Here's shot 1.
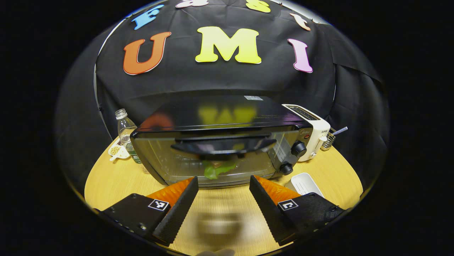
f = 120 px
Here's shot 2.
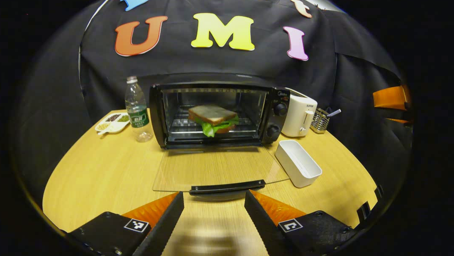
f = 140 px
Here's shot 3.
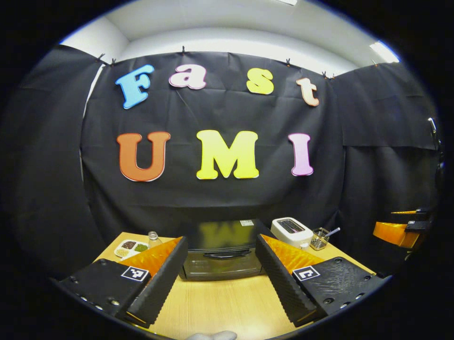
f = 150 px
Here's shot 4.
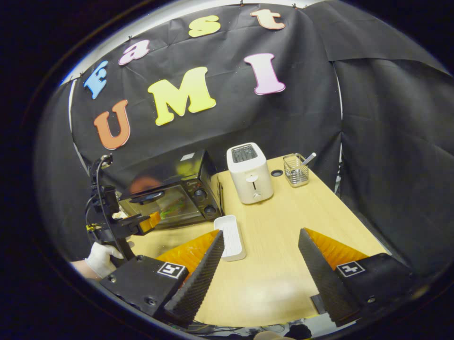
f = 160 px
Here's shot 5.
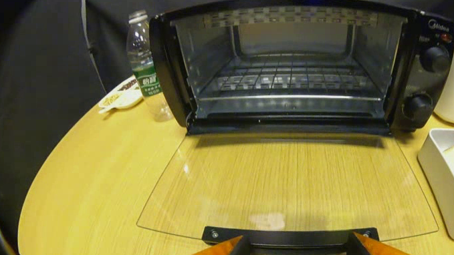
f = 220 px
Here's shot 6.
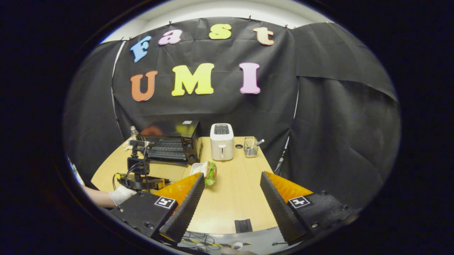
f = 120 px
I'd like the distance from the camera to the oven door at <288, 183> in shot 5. Maybe 21 centimetres.
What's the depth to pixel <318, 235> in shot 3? Roughly 55 centimetres from the viewpoint.
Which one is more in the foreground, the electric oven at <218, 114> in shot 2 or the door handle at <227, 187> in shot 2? Looks like the door handle.
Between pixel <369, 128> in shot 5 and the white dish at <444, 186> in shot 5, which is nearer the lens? The nearer one is the white dish at <444, 186> in shot 5.
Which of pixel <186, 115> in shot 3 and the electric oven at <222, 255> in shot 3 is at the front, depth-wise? The electric oven at <222, 255> in shot 3.
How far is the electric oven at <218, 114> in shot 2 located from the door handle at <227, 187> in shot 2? Looks like 20 centimetres.
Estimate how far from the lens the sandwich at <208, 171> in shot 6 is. 41 centimetres from the camera.
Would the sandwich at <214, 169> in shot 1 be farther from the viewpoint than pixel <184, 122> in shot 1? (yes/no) Yes.
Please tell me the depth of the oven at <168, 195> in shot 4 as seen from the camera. I'd say 44 centimetres.
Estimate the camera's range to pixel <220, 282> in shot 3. 36 centimetres, roughly.
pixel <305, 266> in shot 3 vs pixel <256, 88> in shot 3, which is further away Probably pixel <256, 88> in shot 3.
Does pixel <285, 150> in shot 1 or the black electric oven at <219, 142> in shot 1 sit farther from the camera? Pixel <285, 150> in shot 1 is the farther one.
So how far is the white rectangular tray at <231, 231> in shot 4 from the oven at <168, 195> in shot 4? Looks like 23 centimetres.
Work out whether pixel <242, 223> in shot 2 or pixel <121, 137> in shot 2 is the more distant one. It would be pixel <121, 137> in shot 2.
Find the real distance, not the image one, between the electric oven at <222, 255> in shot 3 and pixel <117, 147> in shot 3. Roughly 77 centimetres in a straight line.
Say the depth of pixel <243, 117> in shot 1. Close to 18 centimetres.
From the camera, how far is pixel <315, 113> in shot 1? The camera is 63 centimetres from pixel <315, 113> in shot 1.
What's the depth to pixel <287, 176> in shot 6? About 102 centimetres.
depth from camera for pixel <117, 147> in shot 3 Around 65 centimetres.
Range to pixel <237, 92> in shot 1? Around 53 centimetres.
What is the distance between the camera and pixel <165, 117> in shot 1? Looks like 18 centimetres.
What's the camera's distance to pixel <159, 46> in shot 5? Maybe 22 centimetres.
